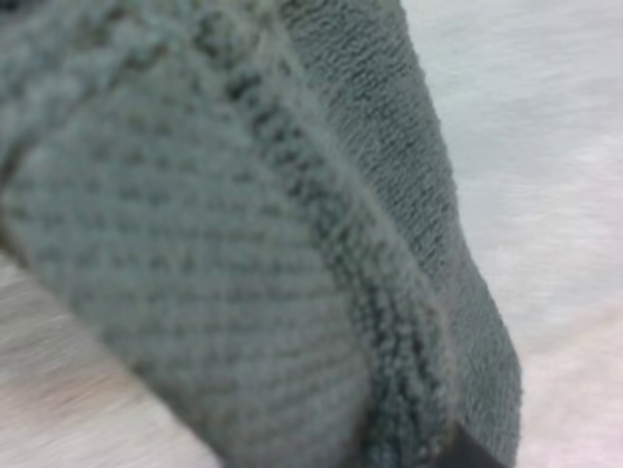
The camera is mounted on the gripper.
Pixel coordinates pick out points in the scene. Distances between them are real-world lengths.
<question>Pixel x=502, y=145 and pixel x=494, y=100: distance?</question>
<answer>18 millimeters.</answer>
<question>I need to know: is pixel x=475, y=230 nearer the camera than pixel x=62, y=425 is?</question>
<answer>No.</answer>
<question>Report the depth value at pixel x=502, y=145.</question>
<answer>235 millimeters.</answer>
<question>Camera distance of pixel x=11, y=354?</question>
<answer>164 millimeters.</answer>
<question>When you look at this picture and think about how far things are from the camera, which would you say is nearer, pixel x=494, y=100 or pixel x=65, y=435?</question>
<answer>Pixel x=65, y=435.</answer>
<question>what depth is pixel x=58, y=411 at</question>
<answer>174 millimeters.</answer>
<question>Give me the direct distance from pixel x=58, y=411 to pixel x=62, y=425.</question>
<answer>5 millimeters.</answer>
